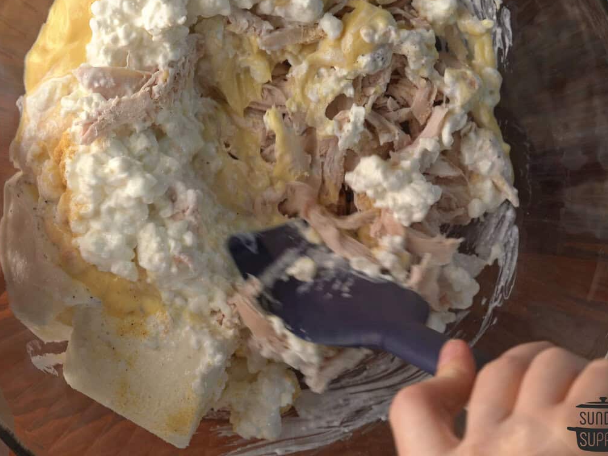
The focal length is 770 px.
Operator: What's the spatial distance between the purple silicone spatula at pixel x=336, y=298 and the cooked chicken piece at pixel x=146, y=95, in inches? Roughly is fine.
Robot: 5 in
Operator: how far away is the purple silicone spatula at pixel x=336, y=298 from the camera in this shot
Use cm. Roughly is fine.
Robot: 35 cm
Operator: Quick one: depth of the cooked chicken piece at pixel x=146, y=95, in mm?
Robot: 324 mm
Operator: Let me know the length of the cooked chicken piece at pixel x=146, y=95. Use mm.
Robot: 62 mm
